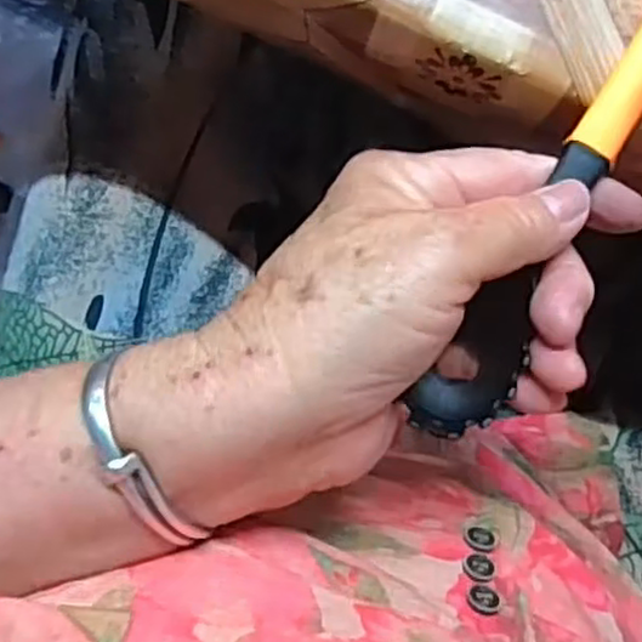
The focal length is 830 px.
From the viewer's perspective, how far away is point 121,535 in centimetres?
22.5

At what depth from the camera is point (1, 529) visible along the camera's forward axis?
216mm

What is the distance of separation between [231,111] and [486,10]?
7.31 inches

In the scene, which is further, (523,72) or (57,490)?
(523,72)

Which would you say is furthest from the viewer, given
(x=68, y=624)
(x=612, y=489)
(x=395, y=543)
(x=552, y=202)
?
(x=612, y=489)

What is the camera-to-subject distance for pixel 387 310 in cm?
20.4

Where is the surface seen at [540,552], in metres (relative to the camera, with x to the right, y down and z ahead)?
(0.082, 0.085, 0.308)

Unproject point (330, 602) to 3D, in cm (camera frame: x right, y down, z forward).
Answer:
(0.3, 7.5, 22.9)

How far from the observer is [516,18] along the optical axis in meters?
0.247

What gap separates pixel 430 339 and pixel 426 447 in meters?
0.166

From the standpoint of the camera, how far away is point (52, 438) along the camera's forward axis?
0.214 meters

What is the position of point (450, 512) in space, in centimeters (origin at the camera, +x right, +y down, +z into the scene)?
(4.7, 6.9, 30.2)

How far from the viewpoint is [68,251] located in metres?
0.401

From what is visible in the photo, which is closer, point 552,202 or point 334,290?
point 334,290

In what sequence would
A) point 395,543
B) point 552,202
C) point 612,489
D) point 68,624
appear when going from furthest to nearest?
1. point 612,489
2. point 395,543
3. point 552,202
4. point 68,624

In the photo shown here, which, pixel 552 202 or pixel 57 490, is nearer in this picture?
pixel 57 490

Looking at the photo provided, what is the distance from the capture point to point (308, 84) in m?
0.428

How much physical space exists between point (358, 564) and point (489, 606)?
47 mm

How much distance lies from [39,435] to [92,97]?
0.230m

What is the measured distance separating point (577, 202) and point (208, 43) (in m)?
0.219

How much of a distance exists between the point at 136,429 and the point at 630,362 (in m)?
0.305

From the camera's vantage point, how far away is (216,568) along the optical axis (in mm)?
234

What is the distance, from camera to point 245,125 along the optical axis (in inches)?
16.32
